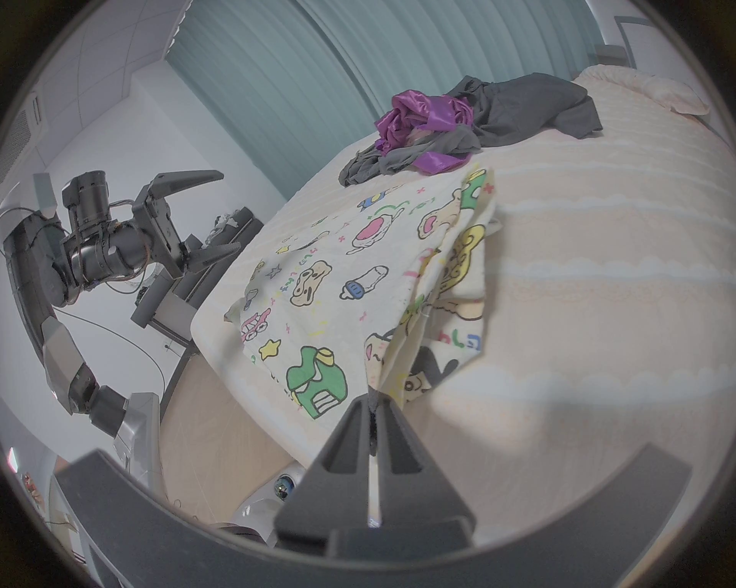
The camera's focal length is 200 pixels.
Pixel (256, 126): more than 70cm from the lens or not? Answer: yep
Pixel (514, 252): more than 7.9cm from the lens or not? Answer: yep
Pixel (487, 398): more than 4.8cm from the lens or not? Answer: yep
Pixel (407, 188): more than 6.8cm from the lens or not? Answer: yep
Pixel (246, 399): more than 30cm from the lens or not? Answer: nope
Pixel (427, 371): more than 18cm from the lens or not? Answer: nope
280cm: is pixel (211, 229) farther than that from the camera? Answer: nope
